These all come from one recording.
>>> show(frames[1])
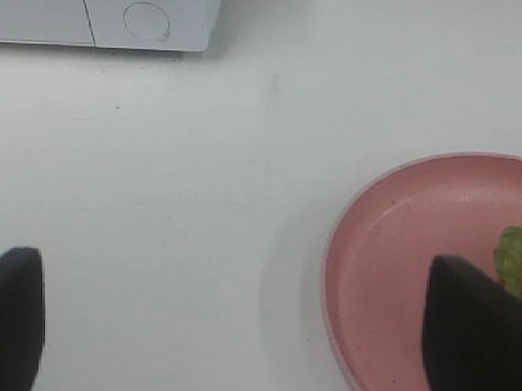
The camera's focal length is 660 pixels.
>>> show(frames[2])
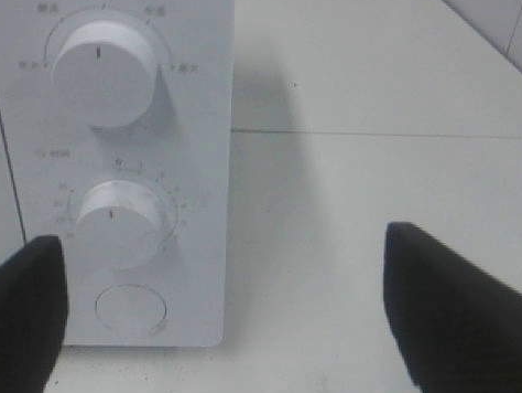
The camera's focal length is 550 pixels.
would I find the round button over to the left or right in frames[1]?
left

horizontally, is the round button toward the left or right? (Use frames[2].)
left

